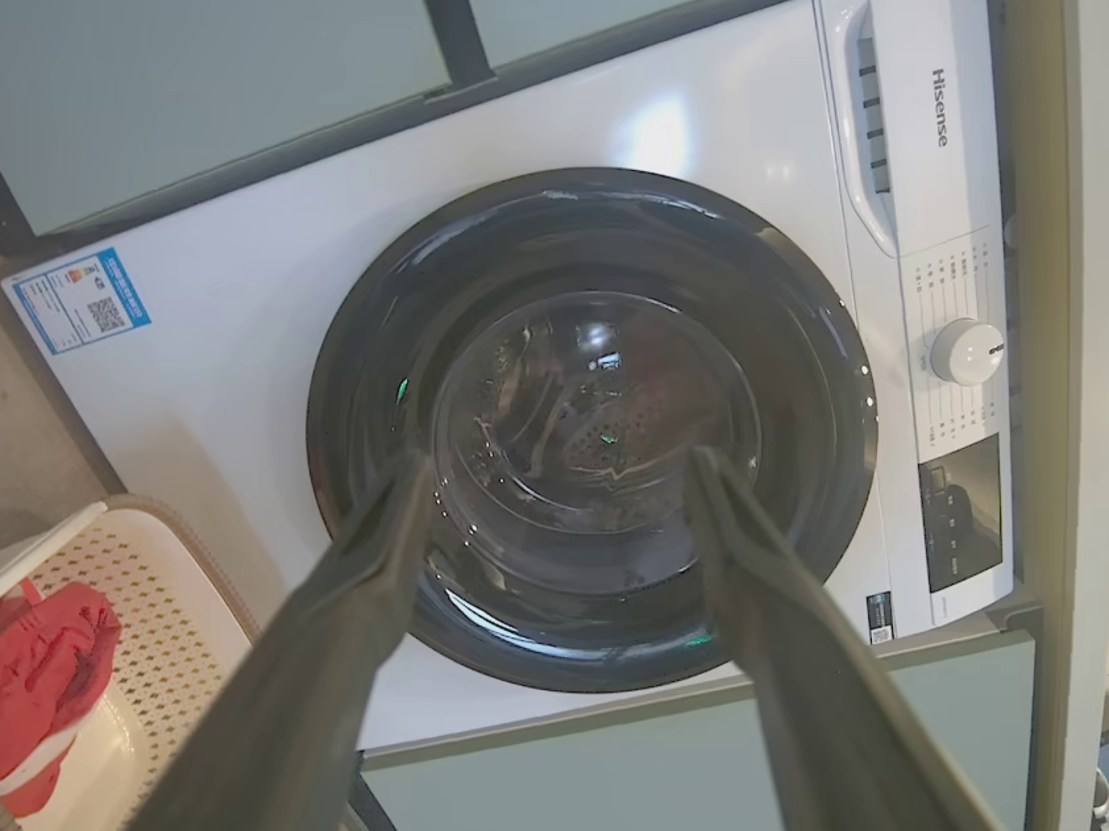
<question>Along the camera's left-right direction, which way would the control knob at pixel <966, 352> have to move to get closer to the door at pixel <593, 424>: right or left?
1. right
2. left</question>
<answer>2</answer>
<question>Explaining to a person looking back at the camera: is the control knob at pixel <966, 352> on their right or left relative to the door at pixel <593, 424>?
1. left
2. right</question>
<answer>1</answer>
